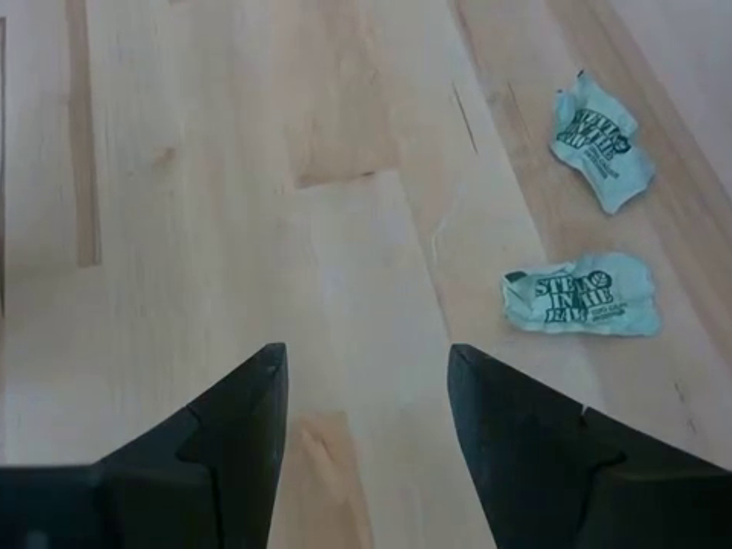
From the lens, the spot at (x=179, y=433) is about 64 mm away.
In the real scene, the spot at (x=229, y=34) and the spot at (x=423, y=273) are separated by 152 mm, point to point.
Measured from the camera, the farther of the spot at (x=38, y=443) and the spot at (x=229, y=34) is the spot at (x=229, y=34).
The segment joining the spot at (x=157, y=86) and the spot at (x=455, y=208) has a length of 151 mm.
